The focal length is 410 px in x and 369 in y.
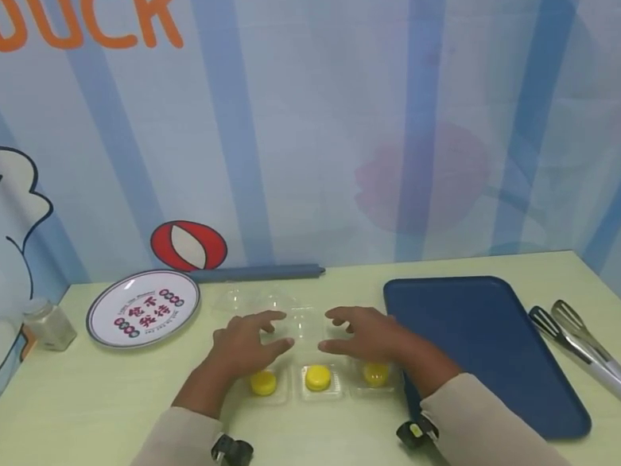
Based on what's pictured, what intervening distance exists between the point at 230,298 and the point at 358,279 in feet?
0.781

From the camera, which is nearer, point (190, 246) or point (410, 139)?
point (410, 139)

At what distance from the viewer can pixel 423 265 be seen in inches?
32.84

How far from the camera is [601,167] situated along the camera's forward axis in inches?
27.32

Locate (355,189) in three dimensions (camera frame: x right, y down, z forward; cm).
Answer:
(7.5, -8.3, 70.2)

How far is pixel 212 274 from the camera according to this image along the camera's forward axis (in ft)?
2.581

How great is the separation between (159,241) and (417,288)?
481mm

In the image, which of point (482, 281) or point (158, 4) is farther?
point (482, 281)

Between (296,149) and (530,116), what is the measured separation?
0.379 metres

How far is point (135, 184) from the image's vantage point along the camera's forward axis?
0.671 metres

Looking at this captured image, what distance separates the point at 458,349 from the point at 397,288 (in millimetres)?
155

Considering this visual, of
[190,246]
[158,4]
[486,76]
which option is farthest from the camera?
[190,246]

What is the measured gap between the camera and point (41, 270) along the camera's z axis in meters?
0.706

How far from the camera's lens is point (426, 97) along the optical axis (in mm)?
615

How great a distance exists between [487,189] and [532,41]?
26.7 cm

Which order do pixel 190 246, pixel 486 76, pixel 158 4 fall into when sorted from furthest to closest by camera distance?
pixel 190 246 → pixel 486 76 → pixel 158 4

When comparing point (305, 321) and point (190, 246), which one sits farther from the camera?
point (190, 246)

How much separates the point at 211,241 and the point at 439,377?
45.5 cm

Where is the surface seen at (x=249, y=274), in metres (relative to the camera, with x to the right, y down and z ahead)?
(-0.117, 0.089, 0.792)

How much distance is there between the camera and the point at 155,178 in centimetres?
66.4

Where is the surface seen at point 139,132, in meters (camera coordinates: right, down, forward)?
(-0.261, -0.169, 0.609)

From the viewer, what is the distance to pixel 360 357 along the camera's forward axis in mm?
559

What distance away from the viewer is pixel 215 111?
0.596m
